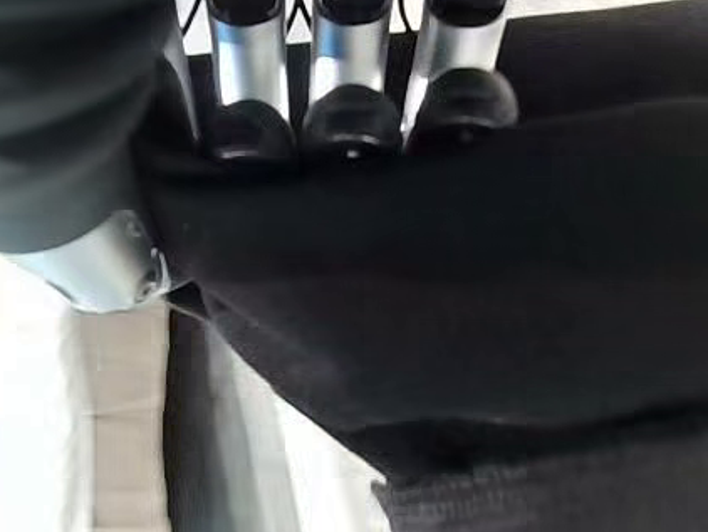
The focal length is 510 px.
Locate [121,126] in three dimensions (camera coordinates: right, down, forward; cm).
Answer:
(-3.2, -1.9, 6.5)

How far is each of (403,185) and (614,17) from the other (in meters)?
0.091

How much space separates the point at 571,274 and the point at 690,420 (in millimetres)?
39

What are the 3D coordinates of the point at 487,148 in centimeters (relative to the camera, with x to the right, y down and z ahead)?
(2.5, -2.2, 9.9)

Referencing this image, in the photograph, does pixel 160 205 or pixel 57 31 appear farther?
pixel 160 205

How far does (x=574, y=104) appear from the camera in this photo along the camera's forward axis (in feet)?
0.435

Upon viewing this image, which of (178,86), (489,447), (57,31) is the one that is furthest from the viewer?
(489,447)

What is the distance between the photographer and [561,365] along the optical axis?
0.326 feet

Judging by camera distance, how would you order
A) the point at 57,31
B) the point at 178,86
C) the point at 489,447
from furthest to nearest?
the point at 489,447
the point at 178,86
the point at 57,31

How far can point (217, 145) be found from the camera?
0.089 m

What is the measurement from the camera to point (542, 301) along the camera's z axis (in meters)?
0.097

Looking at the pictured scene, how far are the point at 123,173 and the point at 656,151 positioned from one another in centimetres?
9.5

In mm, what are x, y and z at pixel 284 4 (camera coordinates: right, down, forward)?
(-13, -49, 94)

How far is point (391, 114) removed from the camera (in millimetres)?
96

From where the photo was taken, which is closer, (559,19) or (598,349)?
(598,349)

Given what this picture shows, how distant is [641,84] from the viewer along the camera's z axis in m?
0.134

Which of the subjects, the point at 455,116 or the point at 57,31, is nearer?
the point at 57,31

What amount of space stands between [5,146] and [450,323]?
0.076m

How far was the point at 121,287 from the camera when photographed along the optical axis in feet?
0.301

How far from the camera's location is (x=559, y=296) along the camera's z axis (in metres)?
0.097

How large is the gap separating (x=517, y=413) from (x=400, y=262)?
0.039m

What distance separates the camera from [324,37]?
0.323ft
